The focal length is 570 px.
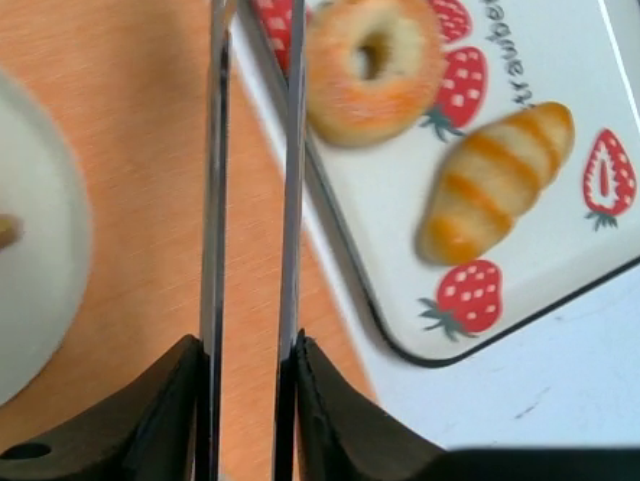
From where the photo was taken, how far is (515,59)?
391 millimetres

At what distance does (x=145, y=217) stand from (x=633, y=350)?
360 mm

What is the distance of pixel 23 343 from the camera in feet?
0.912

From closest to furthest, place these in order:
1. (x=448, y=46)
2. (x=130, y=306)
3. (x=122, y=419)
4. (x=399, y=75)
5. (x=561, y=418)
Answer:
(x=122, y=419) → (x=130, y=306) → (x=399, y=75) → (x=448, y=46) → (x=561, y=418)

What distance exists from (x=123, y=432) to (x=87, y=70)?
0.263 meters

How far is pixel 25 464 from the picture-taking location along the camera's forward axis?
62 mm

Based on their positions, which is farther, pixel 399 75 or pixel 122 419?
pixel 399 75

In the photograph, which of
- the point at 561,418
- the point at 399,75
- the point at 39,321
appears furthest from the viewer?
the point at 561,418

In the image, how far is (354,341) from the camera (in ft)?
1.151

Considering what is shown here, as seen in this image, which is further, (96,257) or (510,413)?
(510,413)

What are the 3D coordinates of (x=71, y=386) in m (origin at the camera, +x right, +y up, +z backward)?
(-0.135, -0.079, -0.291)

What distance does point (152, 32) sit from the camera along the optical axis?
0.305m

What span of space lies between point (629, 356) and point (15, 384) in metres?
0.413

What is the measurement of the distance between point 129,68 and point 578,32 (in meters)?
0.299

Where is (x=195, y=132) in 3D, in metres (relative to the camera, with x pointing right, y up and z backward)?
(-0.069, 0.059, -0.312)

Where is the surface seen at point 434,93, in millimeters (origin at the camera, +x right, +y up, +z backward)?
(65, 85, -341)

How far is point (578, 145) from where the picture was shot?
1.336 ft

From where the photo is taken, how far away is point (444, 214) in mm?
350

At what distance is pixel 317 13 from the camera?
0.320m

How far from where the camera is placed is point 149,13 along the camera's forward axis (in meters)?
0.304

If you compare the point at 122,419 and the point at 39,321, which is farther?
the point at 39,321

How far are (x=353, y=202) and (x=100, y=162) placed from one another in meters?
0.149

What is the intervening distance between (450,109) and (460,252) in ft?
0.309
